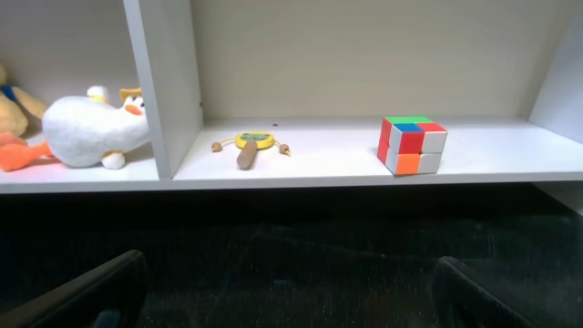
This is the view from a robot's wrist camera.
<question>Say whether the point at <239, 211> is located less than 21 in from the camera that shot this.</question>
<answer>yes</answer>
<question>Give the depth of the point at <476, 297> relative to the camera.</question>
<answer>3 in</answer>
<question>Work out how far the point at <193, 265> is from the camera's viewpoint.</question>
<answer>12 in</answer>
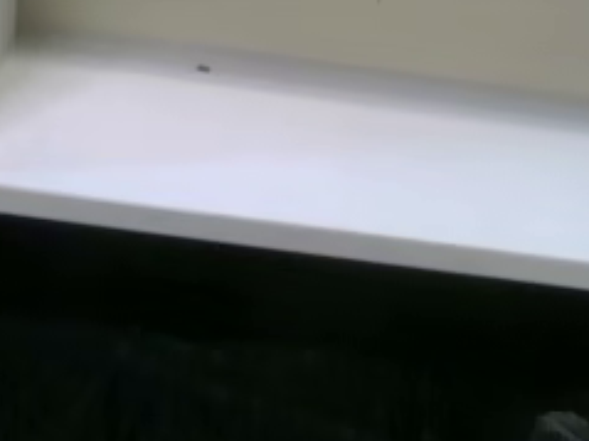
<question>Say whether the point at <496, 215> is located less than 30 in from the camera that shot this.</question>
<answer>yes</answer>
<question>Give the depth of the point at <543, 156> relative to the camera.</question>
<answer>17 in</answer>
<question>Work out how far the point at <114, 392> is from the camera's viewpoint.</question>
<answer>13 in</answer>
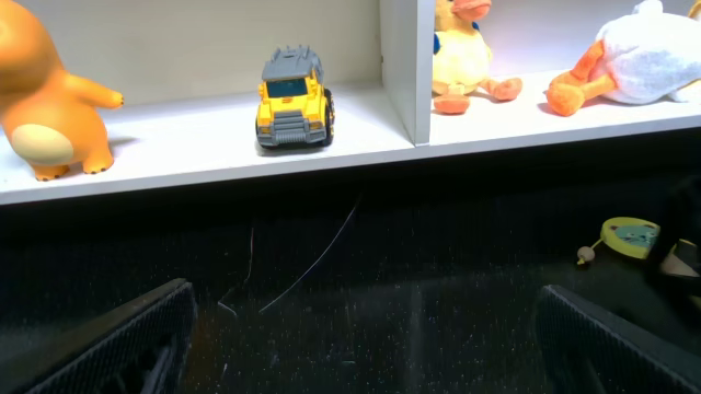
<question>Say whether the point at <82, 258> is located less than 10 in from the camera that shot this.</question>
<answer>no</answer>
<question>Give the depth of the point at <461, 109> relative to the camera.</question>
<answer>13 in</answer>
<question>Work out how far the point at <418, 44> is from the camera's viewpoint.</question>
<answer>10 in</answer>
